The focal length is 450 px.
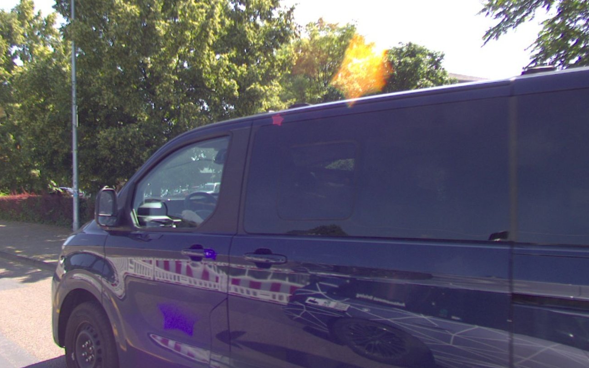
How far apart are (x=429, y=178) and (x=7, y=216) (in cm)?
1936

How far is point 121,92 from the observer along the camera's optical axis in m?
11.8

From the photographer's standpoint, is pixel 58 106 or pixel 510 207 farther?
pixel 58 106

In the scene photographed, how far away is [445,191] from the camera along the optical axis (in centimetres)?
183

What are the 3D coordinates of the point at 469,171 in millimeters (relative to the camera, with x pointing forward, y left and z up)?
(1701, -616, 45)

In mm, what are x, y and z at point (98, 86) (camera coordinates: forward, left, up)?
(13067, 5912, 2864)

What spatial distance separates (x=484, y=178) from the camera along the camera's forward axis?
5.83 ft

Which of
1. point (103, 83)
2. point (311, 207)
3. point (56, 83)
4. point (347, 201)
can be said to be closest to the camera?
point (347, 201)

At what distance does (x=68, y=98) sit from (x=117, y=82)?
9.54 ft

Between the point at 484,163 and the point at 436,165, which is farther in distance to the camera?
the point at 436,165

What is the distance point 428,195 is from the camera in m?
1.84

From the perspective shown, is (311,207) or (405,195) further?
(311,207)

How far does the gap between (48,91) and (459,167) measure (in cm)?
1617

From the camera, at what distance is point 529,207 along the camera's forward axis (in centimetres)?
190

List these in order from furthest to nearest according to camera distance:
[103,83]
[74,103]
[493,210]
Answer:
[74,103]
[103,83]
[493,210]

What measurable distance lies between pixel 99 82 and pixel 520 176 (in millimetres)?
11507

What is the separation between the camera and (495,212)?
1692mm

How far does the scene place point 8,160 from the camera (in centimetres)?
2012

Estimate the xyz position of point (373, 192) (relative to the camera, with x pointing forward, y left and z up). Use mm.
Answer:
(1905, -316, -34)

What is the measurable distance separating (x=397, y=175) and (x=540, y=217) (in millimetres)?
611

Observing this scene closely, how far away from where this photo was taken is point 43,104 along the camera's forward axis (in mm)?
14754

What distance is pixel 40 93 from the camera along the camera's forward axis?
1466cm

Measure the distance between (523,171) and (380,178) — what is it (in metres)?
0.52
